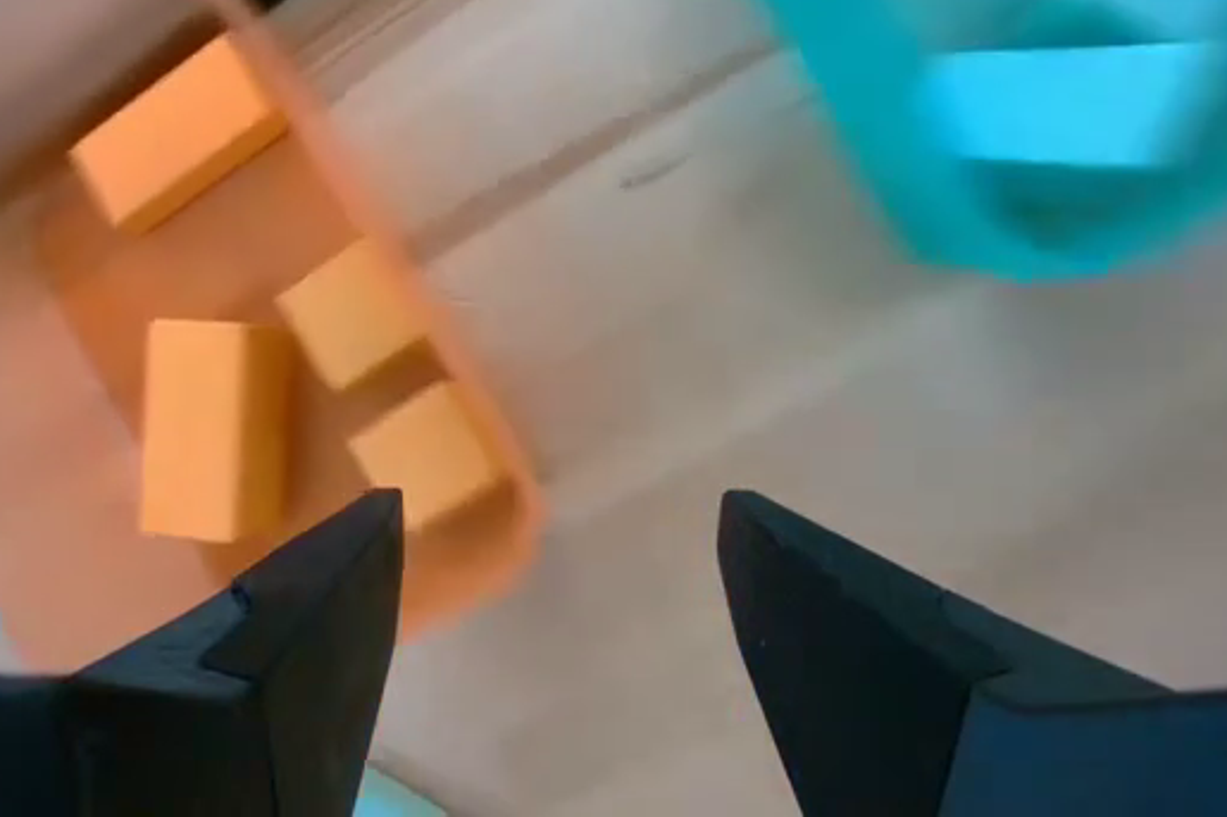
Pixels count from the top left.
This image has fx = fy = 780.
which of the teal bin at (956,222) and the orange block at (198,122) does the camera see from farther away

orange block

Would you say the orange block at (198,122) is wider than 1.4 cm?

Yes

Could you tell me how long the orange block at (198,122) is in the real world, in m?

0.06

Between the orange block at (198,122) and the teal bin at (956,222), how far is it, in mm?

199

